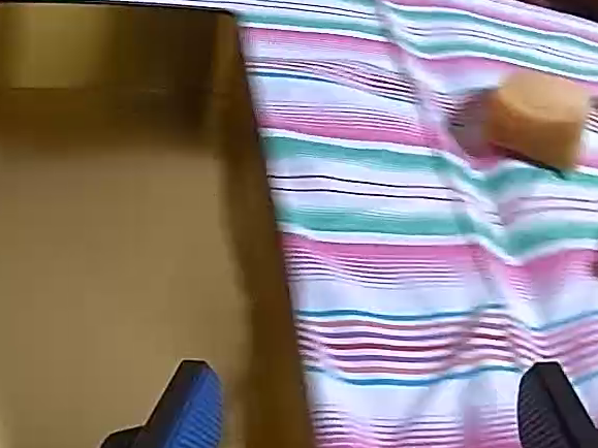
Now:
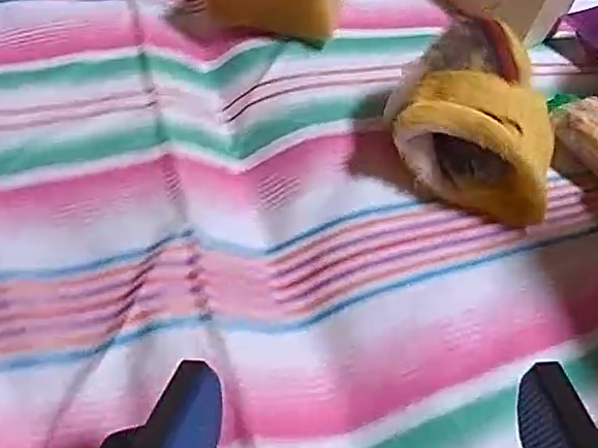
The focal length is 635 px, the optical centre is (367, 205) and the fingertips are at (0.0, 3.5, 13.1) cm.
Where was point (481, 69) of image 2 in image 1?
out of view
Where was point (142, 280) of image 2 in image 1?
[467, 334]
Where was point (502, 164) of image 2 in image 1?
out of view
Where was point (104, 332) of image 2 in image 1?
[438, 369]
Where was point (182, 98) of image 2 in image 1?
[470, 198]
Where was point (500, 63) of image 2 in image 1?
out of view
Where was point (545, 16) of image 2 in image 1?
out of view
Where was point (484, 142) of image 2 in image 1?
out of view
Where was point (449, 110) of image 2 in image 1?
out of view
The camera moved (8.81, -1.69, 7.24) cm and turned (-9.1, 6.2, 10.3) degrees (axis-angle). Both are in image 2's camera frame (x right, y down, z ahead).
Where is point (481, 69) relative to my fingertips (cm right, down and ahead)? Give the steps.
Match in image 1: out of view, so can't triangulate
Estimated depth ≈ 22.8 cm
Right of the camera ≈ 4.2 cm
Down from the camera ≈ -5.0 cm
Offset = (right, down, depth) - fingertips = (4.2, -5.0, 22.8) - (0.0, 3.5, 13.1) = (4.2, -8.5, 9.7) cm
Would the fingertips close on that exact spot? no
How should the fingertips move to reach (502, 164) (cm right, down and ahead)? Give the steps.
Match in image 1: out of view, so can't triangulate
Estimated depth ≈ 23.2 cm
Right of the camera = (x - centre x) × depth / focal length = (502 - 367) × 23.2 / 635 = 4.9 cm
Down from the camera = (y - centre y) × depth / focal length = (164 - 205) × 23.2 / 635 = -1.5 cm
Offset = (right, down, depth) - fingertips = (4.9, -1.5, 23.2) - (0.0, 3.5, 13.1) = (4.9, -5.0, 10.1) cm
Would the fingertips close on that exact spot? no
